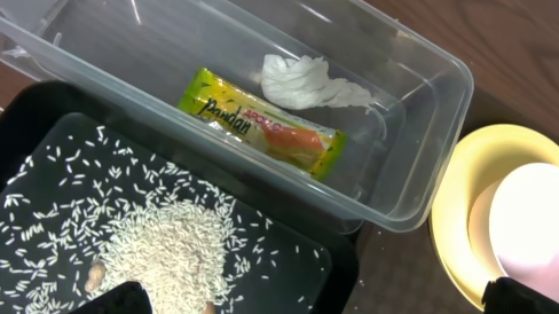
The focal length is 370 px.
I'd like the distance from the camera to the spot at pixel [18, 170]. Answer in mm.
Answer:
About 293 millimetres
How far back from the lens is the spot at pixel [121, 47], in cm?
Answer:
About 32.6 centimetres
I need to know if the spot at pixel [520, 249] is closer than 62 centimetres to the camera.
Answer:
Yes
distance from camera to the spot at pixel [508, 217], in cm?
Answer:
About 33.2 centimetres
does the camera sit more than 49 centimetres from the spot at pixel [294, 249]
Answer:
No
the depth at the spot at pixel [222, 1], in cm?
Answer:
About 34.3 centimetres
